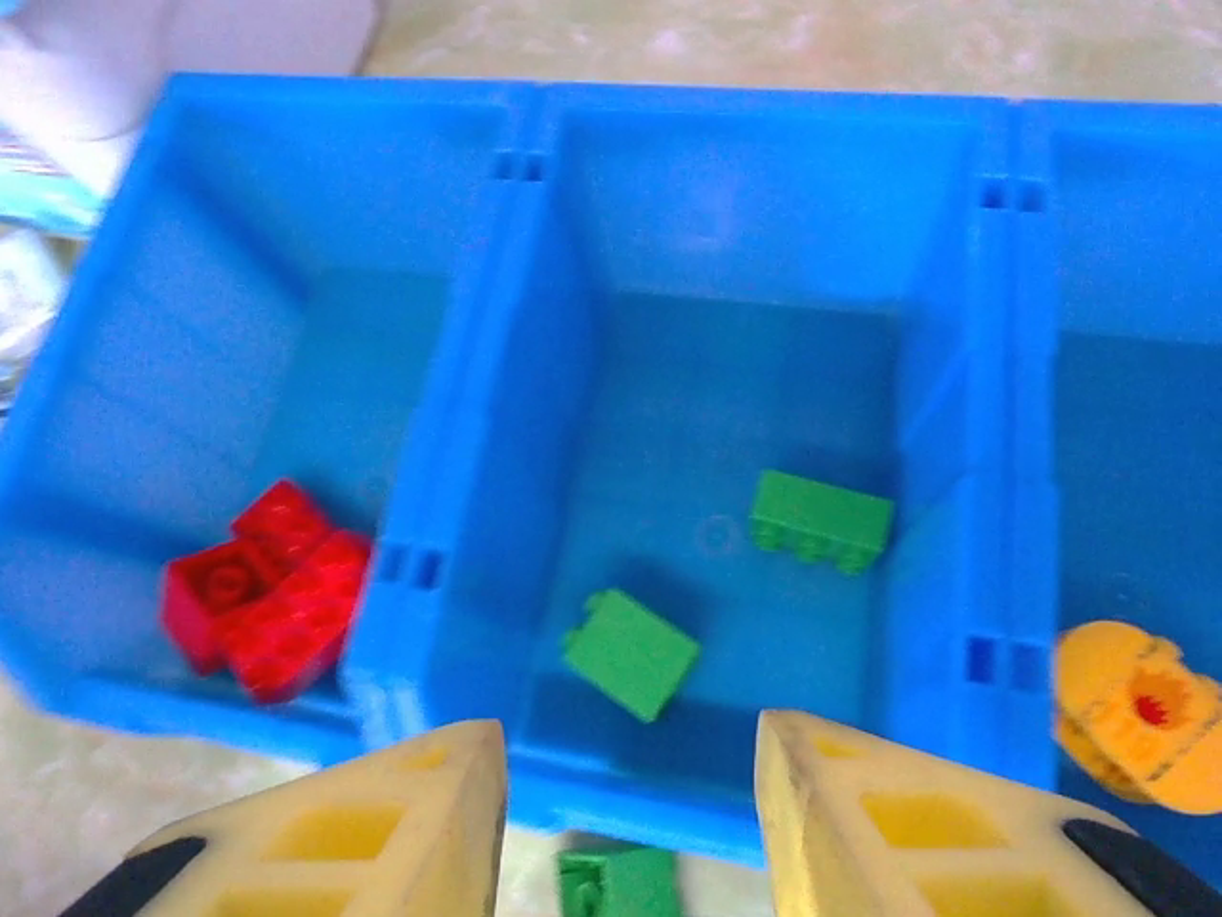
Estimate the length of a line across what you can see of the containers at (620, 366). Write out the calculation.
Actual size ≈ 24.2 cm
Opposite edges: (605, 832), (630, 87)
Size in the image = √((630 − 605)² + (832 − 87)²) = 745 px
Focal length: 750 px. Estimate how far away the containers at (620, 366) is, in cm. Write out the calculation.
Depth = focal length × actual size / size in the image = 750 × 24.2 / 745 = 24.4 cm
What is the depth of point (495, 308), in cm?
22.8
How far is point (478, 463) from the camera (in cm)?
21.5
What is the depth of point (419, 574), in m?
0.203
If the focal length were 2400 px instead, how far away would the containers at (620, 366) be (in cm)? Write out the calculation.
Depth = focal length × actual size / size in the image = 2400 × 24.2 / 745 = 78.0 cm
